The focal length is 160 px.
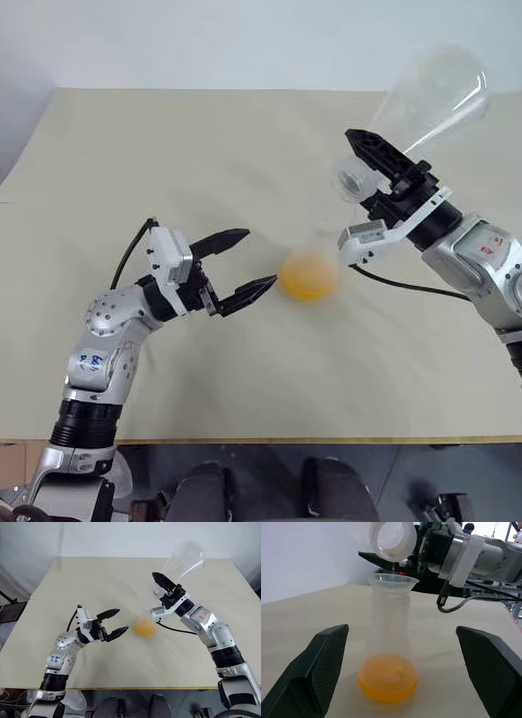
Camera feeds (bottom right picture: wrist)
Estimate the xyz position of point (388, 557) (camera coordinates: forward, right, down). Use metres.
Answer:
(0.202, -0.003, -0.080)

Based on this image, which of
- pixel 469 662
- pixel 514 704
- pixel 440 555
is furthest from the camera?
pixel 440 555

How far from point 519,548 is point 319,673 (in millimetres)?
259

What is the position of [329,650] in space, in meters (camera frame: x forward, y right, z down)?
(0.072, -0.028, 0.013)

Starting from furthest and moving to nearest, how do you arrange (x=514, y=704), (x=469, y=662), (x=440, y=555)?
1. (x=440, y=555)
2. (x=469, y=662)
3. (x=514, y=704)

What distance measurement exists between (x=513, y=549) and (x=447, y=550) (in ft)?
0.297

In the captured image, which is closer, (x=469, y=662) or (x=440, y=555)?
(x=469, y=662)

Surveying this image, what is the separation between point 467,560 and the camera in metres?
0.178

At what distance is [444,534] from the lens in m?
0.176

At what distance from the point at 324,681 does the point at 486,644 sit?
0.239 ft

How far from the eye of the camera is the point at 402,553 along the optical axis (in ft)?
0.649

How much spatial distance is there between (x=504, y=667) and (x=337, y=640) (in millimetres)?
75

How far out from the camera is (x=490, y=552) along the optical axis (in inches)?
7.64

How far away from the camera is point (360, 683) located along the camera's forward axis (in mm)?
230

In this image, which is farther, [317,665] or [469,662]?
[469,662]

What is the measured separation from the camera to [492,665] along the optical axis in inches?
2.67

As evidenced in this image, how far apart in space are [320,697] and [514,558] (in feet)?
0.838

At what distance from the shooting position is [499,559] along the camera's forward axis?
0.202 metres

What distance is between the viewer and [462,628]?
9.6 centimetres

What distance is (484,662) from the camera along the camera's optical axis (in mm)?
73

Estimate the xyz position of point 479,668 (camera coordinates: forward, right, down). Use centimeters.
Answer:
(7.6, 4.2, 2.3)

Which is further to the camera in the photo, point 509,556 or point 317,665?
point 509,556
